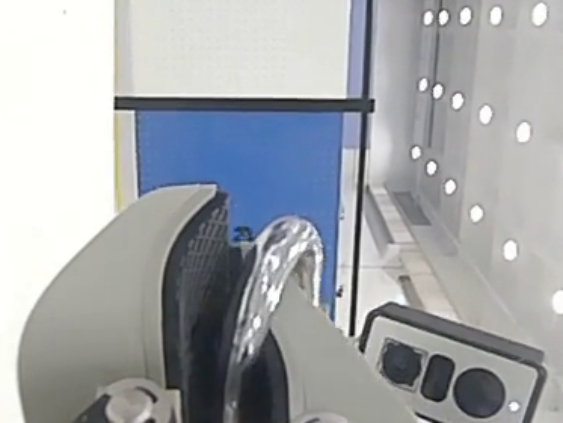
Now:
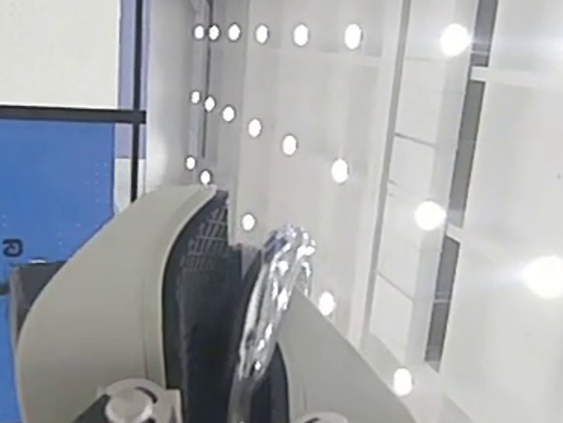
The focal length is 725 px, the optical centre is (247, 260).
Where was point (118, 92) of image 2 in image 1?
[347, 82]
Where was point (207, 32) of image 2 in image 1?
[436, 17]
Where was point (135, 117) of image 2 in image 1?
[364, 106]
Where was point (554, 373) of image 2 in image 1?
out of view
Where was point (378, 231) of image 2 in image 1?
out of view
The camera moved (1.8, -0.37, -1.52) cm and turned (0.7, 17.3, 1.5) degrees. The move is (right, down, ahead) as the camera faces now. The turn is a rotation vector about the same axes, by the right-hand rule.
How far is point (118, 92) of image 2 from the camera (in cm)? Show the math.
Match in image 1: (347, 82)
Lens distortion: small
Corrected for the turn = (347, 82) rotated by (-0.7, -17.3, -1.5) degrees = (122, 91)
Disparity in x = 122 − 118 = 4 px, too small to triangulate
Estimated depth ≈ 296.2 cm
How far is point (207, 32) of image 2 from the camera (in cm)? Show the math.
Match in image 1: (436, 17)
Lens distortion: small
Corrected for the turn = (436, 17) rotated by (-0.7, -17.3, -1.5) degrees = (207, 32)
Disparity in x = 207 − 207 = 0 px, too small to triangulate
Estimated depth ≈ 730.0 cm
